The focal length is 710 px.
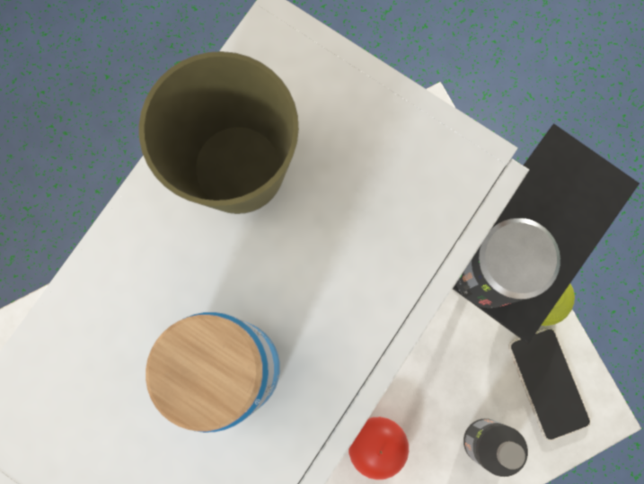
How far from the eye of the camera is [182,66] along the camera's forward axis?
400 millimetres

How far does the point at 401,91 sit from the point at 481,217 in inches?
4.01

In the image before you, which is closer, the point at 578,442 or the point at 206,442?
the point at 206,442

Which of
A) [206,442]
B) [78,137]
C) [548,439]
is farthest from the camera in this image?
[78,137]

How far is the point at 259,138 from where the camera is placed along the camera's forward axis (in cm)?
48.1

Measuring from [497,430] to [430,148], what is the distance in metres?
0.50

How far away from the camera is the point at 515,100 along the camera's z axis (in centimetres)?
196.9

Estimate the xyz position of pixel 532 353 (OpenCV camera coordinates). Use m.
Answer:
(0.289, 0.152, 0.976)

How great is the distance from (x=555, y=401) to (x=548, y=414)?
2.0cm

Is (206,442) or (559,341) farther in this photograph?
(559,341)

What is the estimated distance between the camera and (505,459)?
0.83m

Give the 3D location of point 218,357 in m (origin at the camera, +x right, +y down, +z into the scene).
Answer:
(-0.050, 0.056, 0.346)

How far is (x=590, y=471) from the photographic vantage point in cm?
181.3

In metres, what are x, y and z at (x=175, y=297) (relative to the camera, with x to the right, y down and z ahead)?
(-0.096, 0.036, 0.468)

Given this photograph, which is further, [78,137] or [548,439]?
[78,137]

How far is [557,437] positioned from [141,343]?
68.7 cm

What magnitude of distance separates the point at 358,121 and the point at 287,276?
0.382 feet

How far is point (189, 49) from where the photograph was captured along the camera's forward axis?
1998 mm

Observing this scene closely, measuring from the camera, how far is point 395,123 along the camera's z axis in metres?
0.49

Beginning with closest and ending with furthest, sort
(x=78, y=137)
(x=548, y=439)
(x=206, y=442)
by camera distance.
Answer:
1. (x=206, y=442)
2. (x=548, y=439)
3. (x=78, y=137)

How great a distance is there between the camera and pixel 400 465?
2.963 feet

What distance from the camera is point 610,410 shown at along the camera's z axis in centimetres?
97.1

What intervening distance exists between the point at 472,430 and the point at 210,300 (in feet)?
1.89
